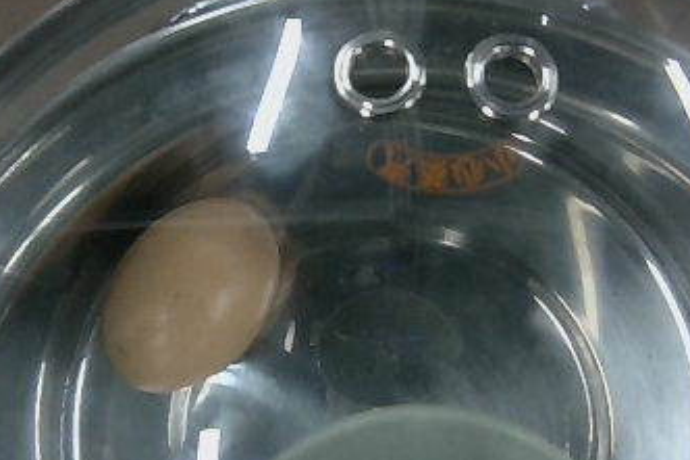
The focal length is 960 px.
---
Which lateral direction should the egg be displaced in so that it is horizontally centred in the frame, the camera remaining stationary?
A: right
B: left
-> A
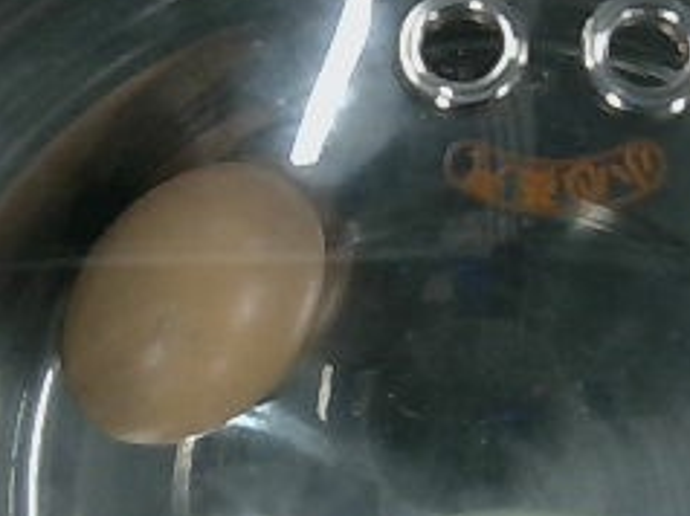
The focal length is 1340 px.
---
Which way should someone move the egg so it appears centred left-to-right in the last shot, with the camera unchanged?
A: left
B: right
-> B
